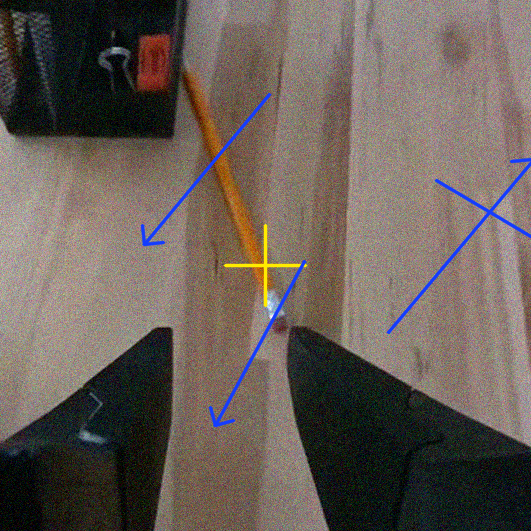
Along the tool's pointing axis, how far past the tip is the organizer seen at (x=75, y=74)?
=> ~0.198 m
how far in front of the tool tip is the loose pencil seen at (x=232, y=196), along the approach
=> ~0.170 m
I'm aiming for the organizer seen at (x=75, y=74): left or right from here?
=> Left
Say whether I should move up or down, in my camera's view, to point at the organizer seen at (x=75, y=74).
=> Up
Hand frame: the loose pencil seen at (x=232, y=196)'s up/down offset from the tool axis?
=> Up: 0.002 m
